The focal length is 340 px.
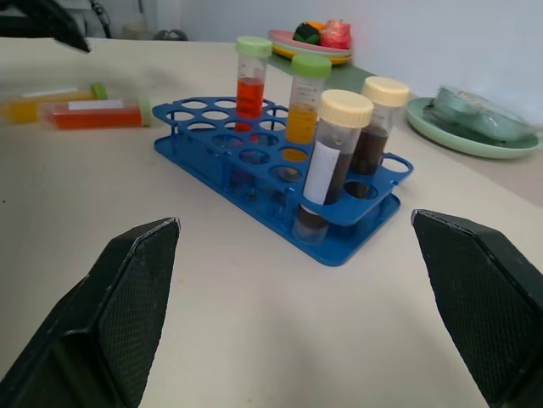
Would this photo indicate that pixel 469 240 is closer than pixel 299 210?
Yes

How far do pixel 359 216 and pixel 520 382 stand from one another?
0.587 feet

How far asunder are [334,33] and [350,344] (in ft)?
2.354

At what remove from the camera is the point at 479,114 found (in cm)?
44.2

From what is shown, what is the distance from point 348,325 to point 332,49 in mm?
644

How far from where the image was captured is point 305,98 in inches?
11.41

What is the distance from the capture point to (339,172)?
8.84 inches

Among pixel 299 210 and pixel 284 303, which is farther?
pixel 299 210

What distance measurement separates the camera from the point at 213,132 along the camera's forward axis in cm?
31.4

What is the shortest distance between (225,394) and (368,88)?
0.220 meters

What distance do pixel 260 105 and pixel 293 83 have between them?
64mm

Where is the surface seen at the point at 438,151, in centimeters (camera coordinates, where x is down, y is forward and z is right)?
(-7.2, 46.0, 23.6)

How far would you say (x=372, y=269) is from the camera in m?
0.260

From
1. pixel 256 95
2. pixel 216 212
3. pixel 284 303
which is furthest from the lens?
pixel 256 95

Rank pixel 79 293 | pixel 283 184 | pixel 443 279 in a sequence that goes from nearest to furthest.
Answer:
pixel 79 293
pixel 443 279
pixel 283 184

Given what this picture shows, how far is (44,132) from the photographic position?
36.3cm

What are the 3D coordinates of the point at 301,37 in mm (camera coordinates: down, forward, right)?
(-366, 734, 77)

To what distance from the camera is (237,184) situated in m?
0.308

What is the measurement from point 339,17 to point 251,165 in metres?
0.689

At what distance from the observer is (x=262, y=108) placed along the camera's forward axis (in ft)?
1.214

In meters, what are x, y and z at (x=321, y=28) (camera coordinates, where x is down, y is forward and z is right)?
(-0.417, 0.791, 0.131)

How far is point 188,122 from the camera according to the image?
321 mm

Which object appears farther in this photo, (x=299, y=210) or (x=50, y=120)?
(x=50, y=120)
